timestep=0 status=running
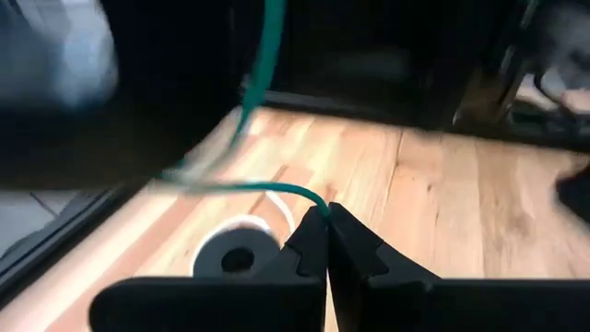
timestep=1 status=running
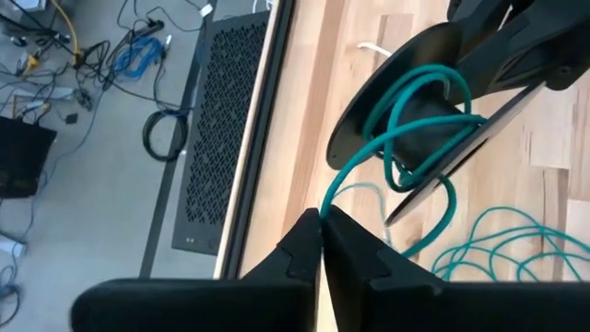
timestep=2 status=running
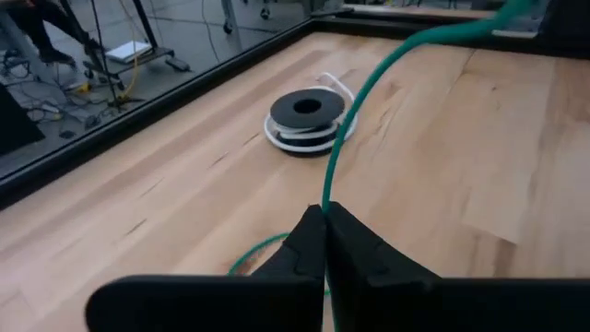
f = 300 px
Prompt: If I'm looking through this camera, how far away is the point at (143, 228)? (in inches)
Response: Approximately 8.9 in.

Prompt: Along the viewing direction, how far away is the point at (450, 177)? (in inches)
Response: Approximately 9.1 in.

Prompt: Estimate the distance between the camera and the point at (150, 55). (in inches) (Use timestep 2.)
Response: Approximately 97.6 in.

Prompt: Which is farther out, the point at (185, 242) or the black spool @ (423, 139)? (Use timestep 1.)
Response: The point at (185, 242).

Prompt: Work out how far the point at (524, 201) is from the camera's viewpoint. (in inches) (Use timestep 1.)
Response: Approximately 12.4 in.

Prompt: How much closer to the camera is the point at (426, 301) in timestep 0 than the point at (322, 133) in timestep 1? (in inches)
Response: 14.9 in.

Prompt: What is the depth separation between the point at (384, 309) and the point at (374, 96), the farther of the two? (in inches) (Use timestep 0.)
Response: Approximately 1.3 in.

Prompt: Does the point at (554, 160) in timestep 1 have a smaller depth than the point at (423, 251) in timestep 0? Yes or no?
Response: No.

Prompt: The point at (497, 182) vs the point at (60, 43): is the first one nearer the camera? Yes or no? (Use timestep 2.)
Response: Yes.

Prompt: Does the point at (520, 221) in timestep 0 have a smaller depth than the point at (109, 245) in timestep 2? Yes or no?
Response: No.

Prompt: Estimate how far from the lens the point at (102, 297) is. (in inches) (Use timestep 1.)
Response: Approximately 1.3 in.

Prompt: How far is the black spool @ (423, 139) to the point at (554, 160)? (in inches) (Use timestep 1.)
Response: Approximately 11.3 in.

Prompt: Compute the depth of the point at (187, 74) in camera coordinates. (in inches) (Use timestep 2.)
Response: Approximately 95.5 in.

